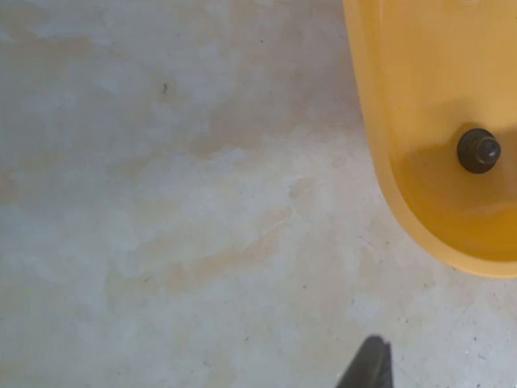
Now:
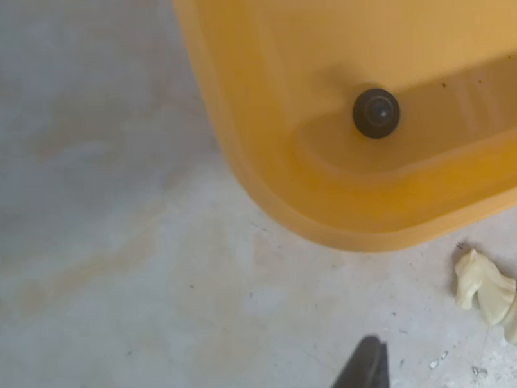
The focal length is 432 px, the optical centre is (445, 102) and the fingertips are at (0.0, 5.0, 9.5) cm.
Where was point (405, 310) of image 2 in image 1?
[485, 336]
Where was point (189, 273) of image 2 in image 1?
[303, 274]
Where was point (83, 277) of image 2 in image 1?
[218, 266]
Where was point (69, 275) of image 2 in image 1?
[208, 262]
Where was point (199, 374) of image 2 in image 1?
[301, 368]
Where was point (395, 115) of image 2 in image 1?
[498, 154]
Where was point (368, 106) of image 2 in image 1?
[478, 143]
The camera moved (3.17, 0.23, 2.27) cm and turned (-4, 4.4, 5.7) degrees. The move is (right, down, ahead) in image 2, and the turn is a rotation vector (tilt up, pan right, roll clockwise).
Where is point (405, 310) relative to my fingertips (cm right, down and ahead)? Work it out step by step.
Same point in image 1: (485, 336)
Lens distortion: small
With the camera's turn undone = (485, 336) rotated by (4, -4.4, -5.7) degrees = (472, 294)
Shift in x = 472 - 405 = 67 px
Pixels from centre = 472 - 445 = 27 px
Depth = (focal length × move right - pixels from centre × move ahead) / shift = (432 × 3.17 - 27 × 2.27) / 67 = (1369.44 - 61.29) / 67 = 1308.15 / 67 = 19.5 cm
Right of the camera ≈ -1.8 cm
Down from the camera ≈ 8.8 cm
From the fingertips = (right, down, depth) - fingertips = (-1.8, 8.8, 19.5) - (0.0, 5.0, 9.5) = (-1.8, 3.8, 10.0) cm
Between the fingers? no
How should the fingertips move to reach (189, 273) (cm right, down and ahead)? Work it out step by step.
Same point in image 1: (303, 274)
Lens distortion: small
With the camera's turn undone = (303, 274) rotated by (4, -4.4, -5.7) degrees = (286, 259)
Shift in x = 286 - 189 = 97 px
Pixels from centre = 286 - 445 = -159 px
Depth = (focal length × move right - pixels from centre × move ahead) / shift = (432 × 3.17 - (-159) × 2.27) / 97 = (1369.44 - (-360.93)) / 97 = 1730.37 / 97 = 17.8 cm
Right of the camera ≈ -10.6 cm
Down from the camera ≈ 6.6 cm
From the fingertips = (right, down, depth) - fingertips = (-10.6, 6.6, 17.8) - (0.0, 5.0, 9.5) = (-10.6, 1.6, 8.3) cm
Between the fingers? no
